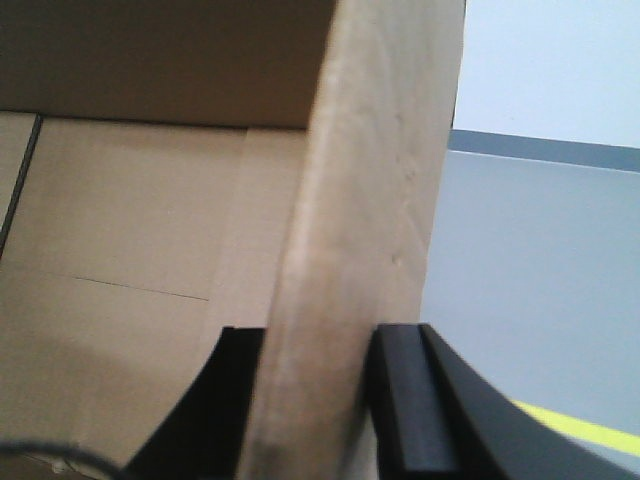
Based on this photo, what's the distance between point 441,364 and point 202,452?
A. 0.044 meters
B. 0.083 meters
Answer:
A.
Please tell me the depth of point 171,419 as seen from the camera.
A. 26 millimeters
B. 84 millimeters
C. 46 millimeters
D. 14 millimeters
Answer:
B.
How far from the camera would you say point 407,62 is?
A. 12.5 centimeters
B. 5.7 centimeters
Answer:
A.
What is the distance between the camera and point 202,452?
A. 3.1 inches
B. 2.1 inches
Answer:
A.
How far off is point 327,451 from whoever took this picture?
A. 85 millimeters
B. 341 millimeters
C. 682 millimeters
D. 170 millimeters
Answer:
A.
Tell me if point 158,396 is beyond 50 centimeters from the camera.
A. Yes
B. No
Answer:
B.
